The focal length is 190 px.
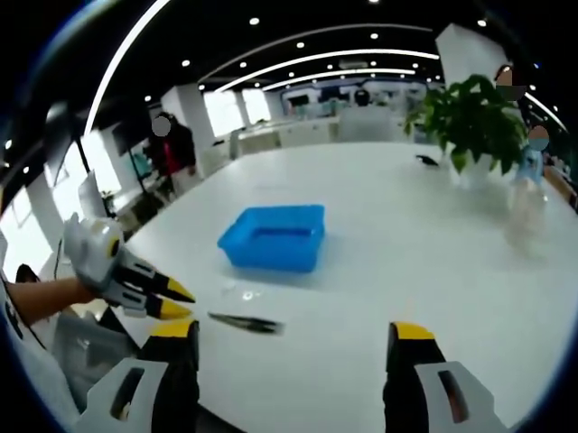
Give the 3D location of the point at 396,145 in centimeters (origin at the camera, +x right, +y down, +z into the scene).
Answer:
(52.0, -41.9, 79.0)

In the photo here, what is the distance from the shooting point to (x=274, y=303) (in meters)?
0.260

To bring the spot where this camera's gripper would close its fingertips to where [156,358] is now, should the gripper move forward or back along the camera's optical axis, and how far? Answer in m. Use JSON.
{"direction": "back", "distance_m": 0.069}

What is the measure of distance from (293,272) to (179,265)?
0.271 meters

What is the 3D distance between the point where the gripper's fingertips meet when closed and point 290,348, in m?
0.111

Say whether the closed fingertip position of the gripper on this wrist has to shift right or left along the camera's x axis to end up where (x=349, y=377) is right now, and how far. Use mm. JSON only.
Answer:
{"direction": "right", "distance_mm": 58}

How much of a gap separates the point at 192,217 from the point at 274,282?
1.408 feet

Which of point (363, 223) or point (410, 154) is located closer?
point (363, 223)

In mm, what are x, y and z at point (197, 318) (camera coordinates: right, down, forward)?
(-150, 143, 256)

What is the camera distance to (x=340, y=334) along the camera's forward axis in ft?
0.662

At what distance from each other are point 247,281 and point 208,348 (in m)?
0.130

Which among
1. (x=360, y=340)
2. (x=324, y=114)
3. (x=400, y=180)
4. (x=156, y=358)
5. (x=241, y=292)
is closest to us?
(x=156, y=358)

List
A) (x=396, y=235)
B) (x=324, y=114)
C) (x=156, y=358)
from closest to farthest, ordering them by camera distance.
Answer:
1. (x=156, y=358)
2. (x=396, y=235)
3. (x=324, y=114)

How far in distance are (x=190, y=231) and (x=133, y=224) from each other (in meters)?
2.554

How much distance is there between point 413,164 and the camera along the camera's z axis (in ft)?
1.858

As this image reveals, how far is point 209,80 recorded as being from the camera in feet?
10.378

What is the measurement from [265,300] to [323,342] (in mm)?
108

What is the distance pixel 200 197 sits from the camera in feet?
2.403

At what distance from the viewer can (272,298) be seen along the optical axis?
26.9 cm

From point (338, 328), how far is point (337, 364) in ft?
0.158

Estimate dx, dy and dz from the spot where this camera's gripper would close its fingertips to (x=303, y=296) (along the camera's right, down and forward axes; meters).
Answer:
(0.013, 0.034, 0.136)

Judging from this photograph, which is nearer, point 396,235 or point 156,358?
point 156,358

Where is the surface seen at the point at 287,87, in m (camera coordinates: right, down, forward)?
(-0.122, -4.245, 4.555)

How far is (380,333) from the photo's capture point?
188mm

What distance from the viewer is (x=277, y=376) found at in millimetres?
171

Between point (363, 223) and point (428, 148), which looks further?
point (428, 148)

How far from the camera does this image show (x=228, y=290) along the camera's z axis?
296 millimetres
